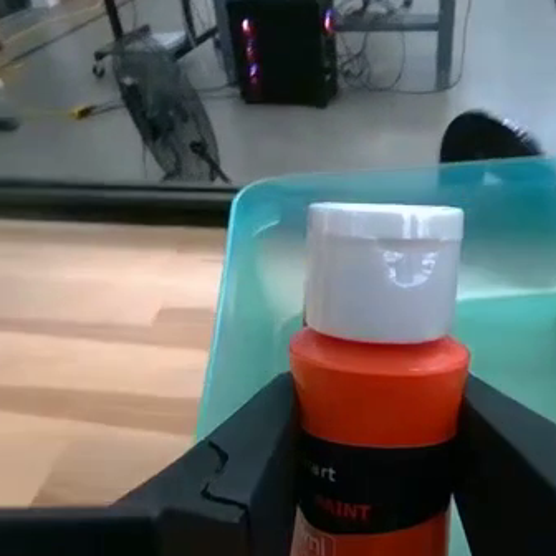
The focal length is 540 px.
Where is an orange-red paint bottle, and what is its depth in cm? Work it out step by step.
Location: (379, 361)
Opposite edges: (299, 399), (460, 401)
Span in pixels = sqrt((460 - 299)**2 + (401 - 399)**2) = 161 px
Actual span ~ 2.7 cm
Distance from the camera = focal length * actual span / span in pixels = 540 * 2.7 / 161 = 9.1 cm
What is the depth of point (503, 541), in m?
0.076
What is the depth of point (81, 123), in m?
2.721
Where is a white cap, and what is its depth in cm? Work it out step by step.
Location: (379, 247)
Opposite edges: (307, 270), (455, 277)
Span in pixels = sqrt((455 - 307)**2 + (277 - 270)**2) = 148 px
Actual span ~ 2.5 cm
Distance from the camera = focal length * actual span / span in pixels = 540 * 2.5 / 148 = 9.1 cm
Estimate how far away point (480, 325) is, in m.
0.246
